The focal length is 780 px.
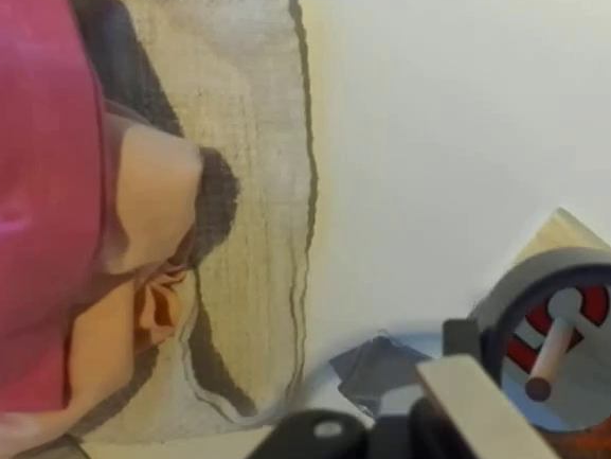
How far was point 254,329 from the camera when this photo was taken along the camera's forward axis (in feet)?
0.973

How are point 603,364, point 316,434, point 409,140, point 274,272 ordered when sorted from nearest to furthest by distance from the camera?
point 316,434 < point 603,364 < point 409,140 < point 274,272

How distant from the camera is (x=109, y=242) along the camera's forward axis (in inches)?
10.29

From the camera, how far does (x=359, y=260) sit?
27.5 cm

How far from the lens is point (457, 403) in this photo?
0.119 m

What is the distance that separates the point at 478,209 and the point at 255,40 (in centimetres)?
9.3

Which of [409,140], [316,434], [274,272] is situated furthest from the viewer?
[274,272]

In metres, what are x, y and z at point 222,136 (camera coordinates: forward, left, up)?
(0.283, 0.028, 0.032)

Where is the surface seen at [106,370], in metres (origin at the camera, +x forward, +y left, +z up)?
(0.299, 0.071, -0.052)

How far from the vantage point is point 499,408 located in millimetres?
112

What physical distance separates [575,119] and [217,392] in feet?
0.544

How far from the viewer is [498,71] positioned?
239 mm

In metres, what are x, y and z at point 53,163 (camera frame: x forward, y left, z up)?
(0.243, 0.071, 0.019)

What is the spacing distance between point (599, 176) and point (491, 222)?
0.038 meters

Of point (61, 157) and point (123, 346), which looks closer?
point (61, 157)

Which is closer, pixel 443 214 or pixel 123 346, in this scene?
pixel 443 214

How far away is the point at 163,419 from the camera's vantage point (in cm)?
30.8

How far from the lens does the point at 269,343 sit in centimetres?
29.6

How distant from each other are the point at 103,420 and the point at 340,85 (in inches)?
6.50

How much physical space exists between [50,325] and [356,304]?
10.5 centimetres

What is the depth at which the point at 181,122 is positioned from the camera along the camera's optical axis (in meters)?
0.289

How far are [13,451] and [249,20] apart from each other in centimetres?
18.3

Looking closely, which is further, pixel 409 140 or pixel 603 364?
pixel 409 140
